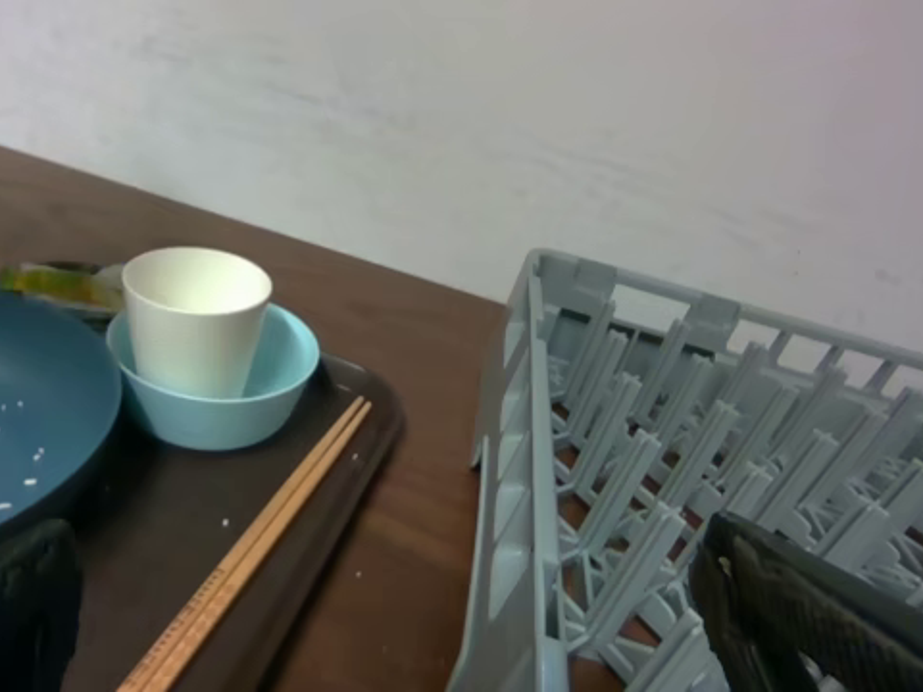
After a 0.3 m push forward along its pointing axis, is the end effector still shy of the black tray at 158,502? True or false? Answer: false
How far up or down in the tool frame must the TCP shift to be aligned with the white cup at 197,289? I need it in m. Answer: 0.05 m down
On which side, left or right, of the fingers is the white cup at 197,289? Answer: left
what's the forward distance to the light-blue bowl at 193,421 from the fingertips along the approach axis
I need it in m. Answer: 0.21 m
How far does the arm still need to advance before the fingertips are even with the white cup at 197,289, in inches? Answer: 10 in
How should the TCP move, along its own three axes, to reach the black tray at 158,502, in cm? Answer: 11 cm left, 13 cm down and 17 cm forward
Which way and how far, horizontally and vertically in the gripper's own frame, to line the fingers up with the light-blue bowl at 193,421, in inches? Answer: 4 in left and 4 in down
